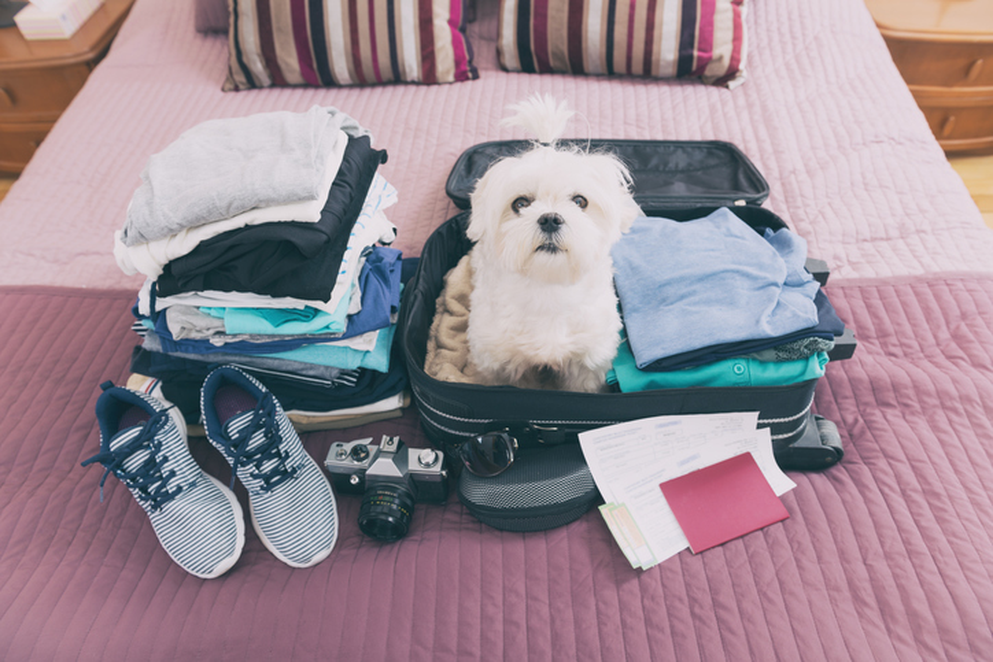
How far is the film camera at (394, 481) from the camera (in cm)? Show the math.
Opposite edges: (326, 468), (447, 468)
True size parallel to the image plane: about 14.1 cm
Apparent size = 447 - 326 = 121 px
Focal length: about 740 px
Distance from the camera = focal length * true size / apparent size = 740 * 14.1 / 121 = 86.2 cm
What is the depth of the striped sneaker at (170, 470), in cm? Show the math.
Opposite edges: (100, 384), (226, 571)
True size parallel to the image plane: about 26.4 cm
Apparent size = sqrt((226 - 100)^2 + (571 - 384)^2) = 225 px
Distance from the camera = focal length * true size / apparent size = 740 * 26.4 / 225 = 86.8 cm
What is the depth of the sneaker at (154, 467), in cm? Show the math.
Opposite edges: (100, 384), (226, 571)
True size parallel to the image plane: about 26.4 cm
Apparent size = sqrt((226 - 100)^2 + (571 - 384)^2) = 225 px
Distance from the camera = focal length * true size / apparent size = 740 * 26.4 / 225 = 86.8 cm
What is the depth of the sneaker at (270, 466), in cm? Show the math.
Opposite edges: (221, 366), (322, 561)
True size parallel to the image plane: about 26.0 cm
Apparent size = sqrt((322 - 221)^2 + (561 - 366)^2) = 220 px
Distance from the camera = focal length * true size / apparent size = 740 * 26.0 / 220 = 87.5 cm
